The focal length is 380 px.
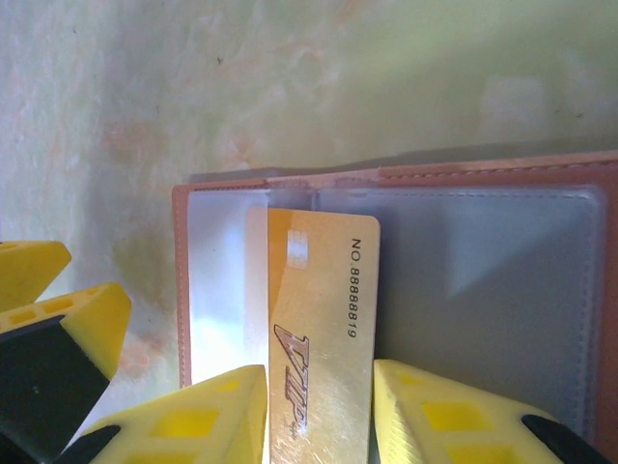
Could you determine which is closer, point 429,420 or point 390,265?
point 429,420

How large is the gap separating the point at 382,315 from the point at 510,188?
0.145 ft

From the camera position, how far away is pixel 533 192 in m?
0.08

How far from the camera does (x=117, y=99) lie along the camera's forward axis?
21.4 cm

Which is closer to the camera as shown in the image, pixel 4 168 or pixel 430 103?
pixel 430 103

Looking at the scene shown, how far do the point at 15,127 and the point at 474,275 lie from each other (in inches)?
18.61

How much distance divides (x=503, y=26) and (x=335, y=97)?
46mm

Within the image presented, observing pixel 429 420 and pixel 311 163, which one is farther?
pixel 311 163

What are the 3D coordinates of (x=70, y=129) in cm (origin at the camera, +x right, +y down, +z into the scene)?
(-17.5, -7.5, 27.1)

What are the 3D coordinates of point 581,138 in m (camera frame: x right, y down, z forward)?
(0.052, -0.018, 0.071)

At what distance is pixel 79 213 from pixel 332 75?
23.4 cm

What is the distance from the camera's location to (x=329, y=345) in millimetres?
101

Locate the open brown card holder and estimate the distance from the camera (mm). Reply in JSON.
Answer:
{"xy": [483, 280], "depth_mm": 84}

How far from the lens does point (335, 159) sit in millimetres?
111

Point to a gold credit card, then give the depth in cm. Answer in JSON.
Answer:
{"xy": [323, 309], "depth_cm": 10.2}

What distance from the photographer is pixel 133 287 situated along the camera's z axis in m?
0.21

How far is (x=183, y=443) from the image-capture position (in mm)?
60

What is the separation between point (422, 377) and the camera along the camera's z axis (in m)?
0.08

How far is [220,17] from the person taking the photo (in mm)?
145
